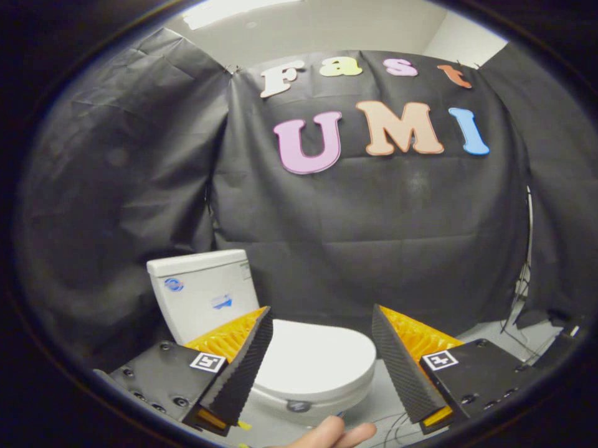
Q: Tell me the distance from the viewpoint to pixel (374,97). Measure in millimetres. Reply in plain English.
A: Close to 674 millimeters.
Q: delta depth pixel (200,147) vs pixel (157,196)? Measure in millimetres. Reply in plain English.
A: About 162 millimeters further away.
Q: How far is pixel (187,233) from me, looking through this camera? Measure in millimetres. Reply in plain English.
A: Pixel (187,233) sits about 753 millimeters away.
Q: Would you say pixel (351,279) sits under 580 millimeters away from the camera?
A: No.
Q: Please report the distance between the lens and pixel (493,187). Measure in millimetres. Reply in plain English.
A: Looks like 534 millimeters.
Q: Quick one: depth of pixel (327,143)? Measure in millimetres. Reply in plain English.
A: The depth is 746 millimeters.
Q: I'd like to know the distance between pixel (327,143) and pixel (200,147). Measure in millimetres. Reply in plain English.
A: Approximately 568 millimeters.
